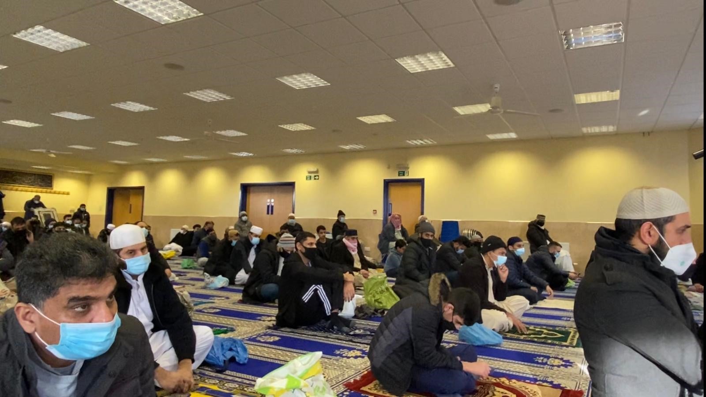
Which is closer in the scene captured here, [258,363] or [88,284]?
[88,284]

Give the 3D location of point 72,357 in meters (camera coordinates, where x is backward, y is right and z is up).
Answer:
(-1.27, -0.76, -0.43)

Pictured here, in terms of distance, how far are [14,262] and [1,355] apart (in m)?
6.19

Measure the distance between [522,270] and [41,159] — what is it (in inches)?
620

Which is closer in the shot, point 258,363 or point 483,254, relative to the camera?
point 258,363

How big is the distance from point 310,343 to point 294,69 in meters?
3.62

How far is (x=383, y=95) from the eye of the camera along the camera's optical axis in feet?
24.0

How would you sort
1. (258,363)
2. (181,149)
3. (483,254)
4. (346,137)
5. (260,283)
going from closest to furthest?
1. (258,363)
2. (483,254)
3. (260,283)
4. (346,137)
5. (181,149)

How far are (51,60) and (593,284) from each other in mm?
6723

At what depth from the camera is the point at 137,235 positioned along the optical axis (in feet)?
9.41

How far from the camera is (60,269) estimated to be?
1.23 metres

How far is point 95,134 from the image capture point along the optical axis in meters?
11.2

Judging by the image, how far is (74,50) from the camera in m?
5.62

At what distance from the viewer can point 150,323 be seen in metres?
2.79

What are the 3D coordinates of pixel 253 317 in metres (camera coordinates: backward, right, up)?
(-5.11, -1.08, -1.30)

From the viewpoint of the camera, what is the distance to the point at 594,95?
7.22 meters

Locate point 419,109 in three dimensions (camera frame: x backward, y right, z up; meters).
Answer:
(-8.17, 1.16, 1.55)

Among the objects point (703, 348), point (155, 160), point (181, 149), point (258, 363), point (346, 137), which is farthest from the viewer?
point (155, 160)

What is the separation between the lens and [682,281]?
1.81 metres

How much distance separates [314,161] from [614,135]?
7700 mm

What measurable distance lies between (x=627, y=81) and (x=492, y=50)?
242cm

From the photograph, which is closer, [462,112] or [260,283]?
[260,283]

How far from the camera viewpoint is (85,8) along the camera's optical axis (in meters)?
4.43
